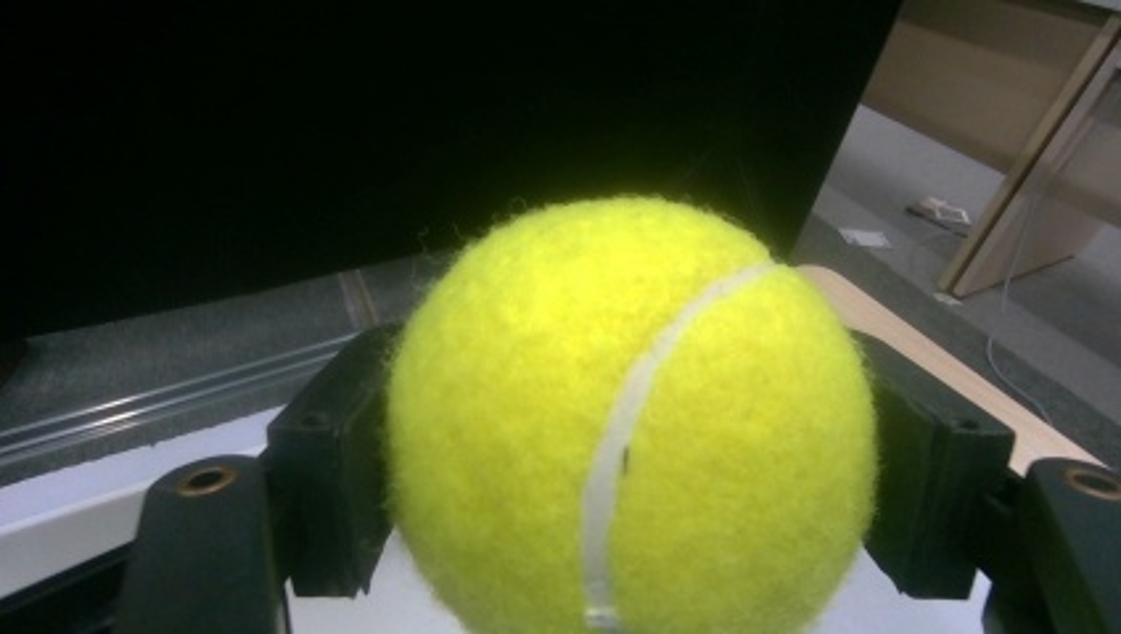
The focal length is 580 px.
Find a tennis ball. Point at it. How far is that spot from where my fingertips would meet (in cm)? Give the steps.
Where the fingertips would meet: pixel (605, 350), depth ~ 11.2 cm
Tennis ball: pixel (633, 442), depth ~ 6.2 cm
Ahead = object depth - fingertip depth = 6.2 - 11.2 = -5.0 cm
Right of the fingertips ~ -0.1 cm
Down from the fingertips ~ 0.7 cm
Total distance = sqrt(ahead**2 + right**2 + down**2) = sqrt((-5.0)**2 + (-0.1)**2 + 0.7**2) = 5.0 cm
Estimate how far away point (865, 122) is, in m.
2.318
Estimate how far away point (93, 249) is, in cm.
106.4
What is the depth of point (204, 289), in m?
1.208
